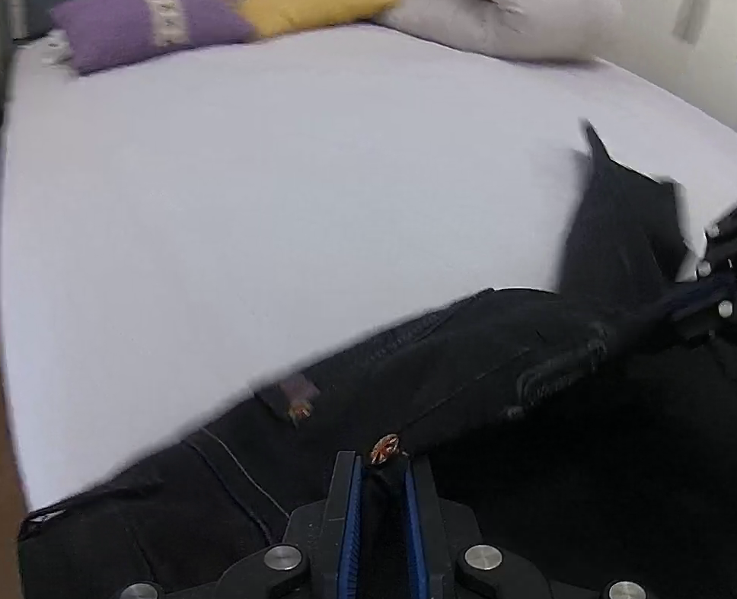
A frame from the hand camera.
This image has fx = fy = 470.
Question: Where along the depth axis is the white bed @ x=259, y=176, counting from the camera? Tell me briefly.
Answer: The white bed @ x=259, y=176 sits about 471 millimetres away.

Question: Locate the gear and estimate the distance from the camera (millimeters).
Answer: I'd need a view that shows the gear, and this one doesn't.

